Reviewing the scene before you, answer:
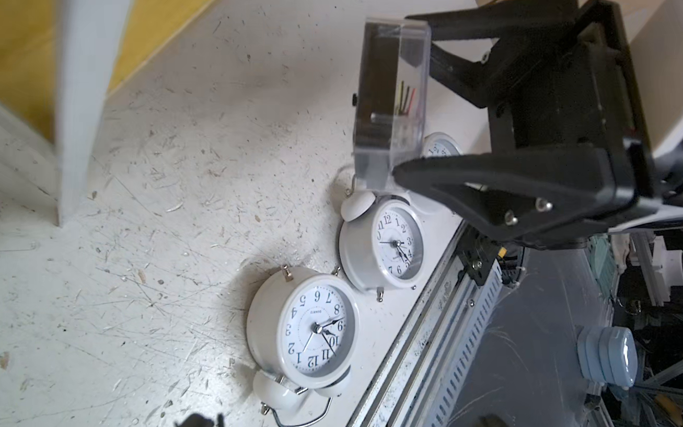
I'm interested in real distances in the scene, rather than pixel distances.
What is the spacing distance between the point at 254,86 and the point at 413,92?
196mm

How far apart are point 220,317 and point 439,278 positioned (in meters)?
0.279

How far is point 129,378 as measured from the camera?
8.64 inches

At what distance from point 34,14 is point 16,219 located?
0.163m

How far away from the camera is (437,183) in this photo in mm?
155

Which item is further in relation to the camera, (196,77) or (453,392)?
(453,392)

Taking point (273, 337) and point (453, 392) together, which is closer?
point (273, 337)

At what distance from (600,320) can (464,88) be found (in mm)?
851

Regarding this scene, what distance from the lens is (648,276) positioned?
1.136 m

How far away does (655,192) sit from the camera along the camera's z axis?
12.7cm

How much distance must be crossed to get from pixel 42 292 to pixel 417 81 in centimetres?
23.0

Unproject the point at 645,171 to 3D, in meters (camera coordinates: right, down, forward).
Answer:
(0.114, -0.014, 0.130)

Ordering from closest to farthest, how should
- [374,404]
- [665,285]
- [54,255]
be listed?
[54,255] < [374,404] < [665,285]

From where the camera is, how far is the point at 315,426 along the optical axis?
0.980 ft

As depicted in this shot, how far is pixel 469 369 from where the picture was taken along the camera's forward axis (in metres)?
0.445

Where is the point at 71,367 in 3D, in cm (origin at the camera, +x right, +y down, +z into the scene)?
(-15.9, 8.5, 20.3)

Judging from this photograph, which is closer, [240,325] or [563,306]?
[240,325]

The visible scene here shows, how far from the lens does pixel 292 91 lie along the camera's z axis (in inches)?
13.12

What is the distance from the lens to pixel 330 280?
10.54 inches

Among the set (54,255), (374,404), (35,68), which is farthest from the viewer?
(374,404)

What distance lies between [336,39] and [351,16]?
1.59 inches

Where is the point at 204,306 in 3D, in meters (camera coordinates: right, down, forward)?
(-0.101, 0.064, 0.255)

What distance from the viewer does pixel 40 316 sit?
7.80 inches
